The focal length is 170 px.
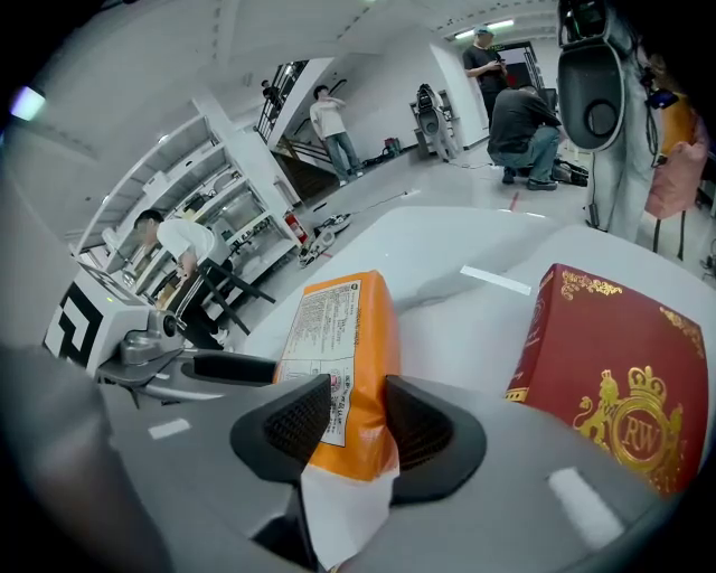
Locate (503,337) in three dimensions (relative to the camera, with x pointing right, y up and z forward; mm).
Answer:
(130, -41, 121)

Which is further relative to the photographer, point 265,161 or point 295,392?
point 265,161

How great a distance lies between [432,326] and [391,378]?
9.5cm

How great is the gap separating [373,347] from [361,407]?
3.8cm

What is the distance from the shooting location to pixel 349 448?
3.12 inches

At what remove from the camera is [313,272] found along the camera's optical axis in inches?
54.23

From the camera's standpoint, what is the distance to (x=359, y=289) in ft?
0.434

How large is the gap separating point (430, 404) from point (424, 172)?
2936mm

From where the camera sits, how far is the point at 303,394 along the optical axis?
2.84 inches

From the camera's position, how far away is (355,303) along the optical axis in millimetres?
126

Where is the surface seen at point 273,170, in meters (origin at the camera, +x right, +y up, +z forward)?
(-1.853, 2.664, 3.034)

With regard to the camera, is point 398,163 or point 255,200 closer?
point 255,200

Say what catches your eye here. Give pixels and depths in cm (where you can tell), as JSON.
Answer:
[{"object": "red box", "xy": [616, 369]}, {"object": "packet", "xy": [341, 325], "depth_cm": 12.1}]

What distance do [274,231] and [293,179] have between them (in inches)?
85.23

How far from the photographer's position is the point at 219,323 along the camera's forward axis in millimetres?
1690

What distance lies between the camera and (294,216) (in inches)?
75.06

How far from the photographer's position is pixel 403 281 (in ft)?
0.741

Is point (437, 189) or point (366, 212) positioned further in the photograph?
point (366, 212)
